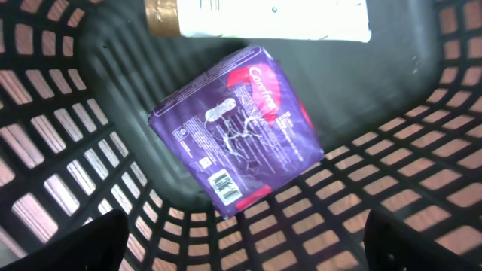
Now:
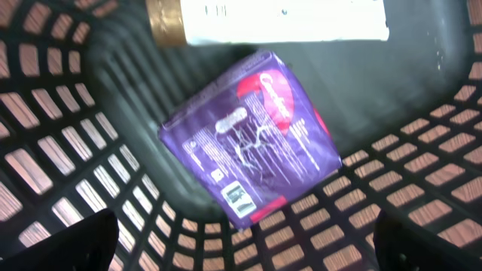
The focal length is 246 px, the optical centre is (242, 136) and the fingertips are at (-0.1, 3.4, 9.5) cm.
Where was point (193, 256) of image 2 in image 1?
[179, 242]
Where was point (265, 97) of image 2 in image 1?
[254, 89]
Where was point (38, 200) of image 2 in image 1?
[29, 173]
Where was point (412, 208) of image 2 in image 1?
[386, 196]
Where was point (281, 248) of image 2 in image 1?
[264, 234]
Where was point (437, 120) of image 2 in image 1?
[412, 119]
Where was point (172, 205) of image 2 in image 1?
[160, 194]
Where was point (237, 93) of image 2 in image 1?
[227, 84]
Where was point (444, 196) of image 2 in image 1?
[414, 186]
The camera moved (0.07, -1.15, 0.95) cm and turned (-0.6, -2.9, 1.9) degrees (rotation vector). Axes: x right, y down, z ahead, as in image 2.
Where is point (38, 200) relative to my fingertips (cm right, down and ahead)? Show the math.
Match in image 1: (29, 173)
Lens distortion: small
Without the rotation = (29, 173) rotated by (0.6, 2.9, -1.9) degrees = (51, 175)
Parallax in y = 175 - 200 = -25 px
Pixels from centre = 175 - 136 = 39 px
Depth = (focal length · move down - pixels from centre · move ahead) / parallax = (246 · (-1.15) - 39 · 0.95) / (-25) = (-282.9 - 37.05) / (-25) = -319.95 / (-25) = 12.8 cm
Right of the camera ≈ -10.8 cm
Down from the camera ≈ 3.4 cm
Offset = (right, down, depth) - fingertips = (-10.8, 3.4, 12.8) - (-0.1, 3.4, 9.5) = (-10.7, 0.0, 3.3) cm
Would the fingertips close on that exact spot? no
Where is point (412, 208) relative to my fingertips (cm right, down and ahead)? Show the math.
Match in image 1: (386, 196)
Lens distortion: small
Without the rotation = (386, 196) rotated by (0.6, 2.9, -1.9) degrees = (405, 190)
Parallax in y = 190 - 208 = -18 px
Pixels from centre = 190 - 136 = 54 px
Depth = (focal length · move down - pixels from centre · move ahead) / parallax = (246 · (-1.15) - 54 · 0.95) / (-18) = (-282.9 - 51.3) / (-18) = -334.2 / (-18) = 18.6 cm
Right of the camera ≈ 13.1 cm
Down from the camera ≈ 5.6 cm
Offset = (right, down, depth) - fingertips = (13.1, 5.6, 18.6) - (-0.1, 3.4, 9.5) = (13.2, 2.2, 9.1) cm
Would the fingertips close on that exact spot? no
